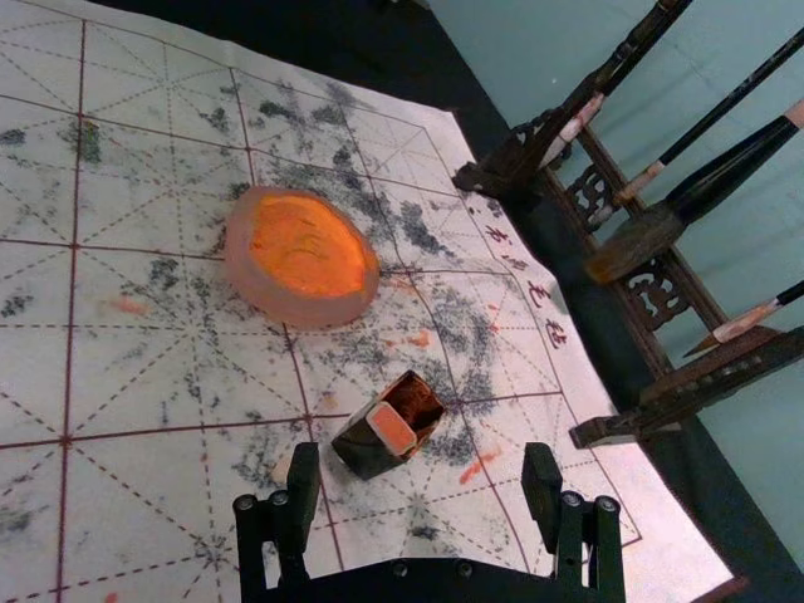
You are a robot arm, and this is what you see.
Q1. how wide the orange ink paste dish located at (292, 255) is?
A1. 9.1 cm

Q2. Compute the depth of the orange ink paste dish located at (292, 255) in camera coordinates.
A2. 28.3 cm

